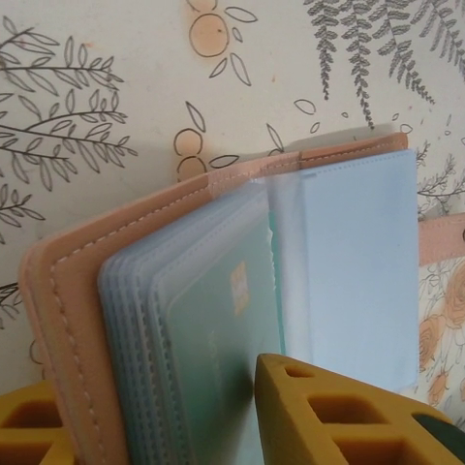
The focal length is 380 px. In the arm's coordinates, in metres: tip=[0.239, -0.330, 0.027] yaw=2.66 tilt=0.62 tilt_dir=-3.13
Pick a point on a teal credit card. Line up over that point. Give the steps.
Teal credit card: pixel (220, 322)
Where the gripper would land: (192, 374)
Offset right in the image ≈ -0.002 m
Offset up in the image ≈ 0.019 m
Image right, in the arm's axes = (cos(yaw), sin(yaw)) = (cos(2.66), sin(2.66)) = (-0.886, 0.463)
Image up, in the arm's axes = (-sin(yaw), cos(yaw)) = (-0.463, -0.886)
Move = offset right × image right + offset up × image up = -0.002 × (-0.886, 0.463) + 0.019 × (-0.463, -0.886) = (-0.007, -0.018) m
Goal = tip + move = (0.239, -0.330) + (-0.007, -0.018) = (0.232, -0.348) m
Length of the move = √((-0.007)² + (-0.018)²) = 0.019 m
Lined up already (within 0.02 m)? 0.019 < 0.02, so yes
